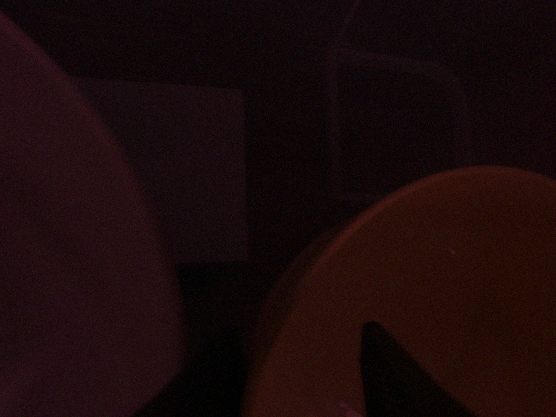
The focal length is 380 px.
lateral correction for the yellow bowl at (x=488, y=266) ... 0.063 metres to the right.
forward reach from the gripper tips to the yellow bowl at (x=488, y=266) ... 0.034 metres.
